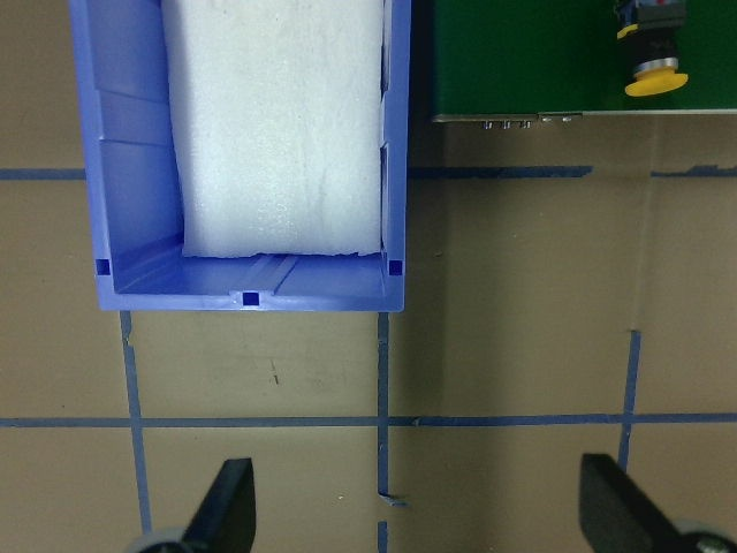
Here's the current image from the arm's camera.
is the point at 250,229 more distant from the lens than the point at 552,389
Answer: no
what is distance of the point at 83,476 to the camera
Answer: 0.532 meters
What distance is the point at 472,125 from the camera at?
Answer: 0.463 meters
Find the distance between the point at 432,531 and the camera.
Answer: 0.549 meters
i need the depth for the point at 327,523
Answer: 0.546 meters
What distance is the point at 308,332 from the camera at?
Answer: 0.502 meters
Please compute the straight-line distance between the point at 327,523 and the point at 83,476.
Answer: 0.249 meters
